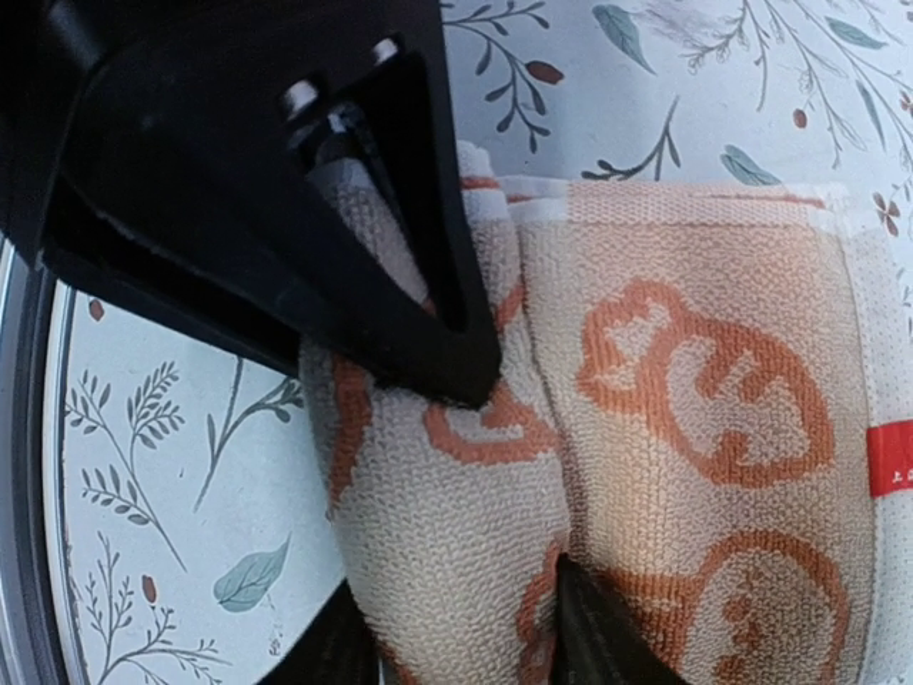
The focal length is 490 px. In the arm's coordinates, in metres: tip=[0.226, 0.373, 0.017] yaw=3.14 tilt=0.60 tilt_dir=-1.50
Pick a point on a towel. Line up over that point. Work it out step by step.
Towel: at (666, 435)
Going straight down, the gripper lands at: (465, 587)
Offset right in the picture ≈ 0.044 m
Offset up in the picture ≈ 0.031 m
Picture right, in the arm's axes = (cos(yaw), sin(yaw)) = (cos(3.14), sin(3.14)) = (-1.000, 0.002)
Picture up, in the arm's axes = (-sin(yaw), cos(yaw)) = (-0.002, -1.000)
Move = offset right × picture right + offset up × picture up = 0.044 × (-1.000, 0.002) + 0.031 × (-0.002, -1.000) = (-0.044, -0.031) m
New position = tip + move = (0.226, 0.373) + (-0.044, -0.031) = (0.182, 0.342) m
Length of the move = √((-0.044)² + (-0.031)²) = 0.054 m
Lined up already (within 0.02 m)? 0.054 ≥ 0.02, so no
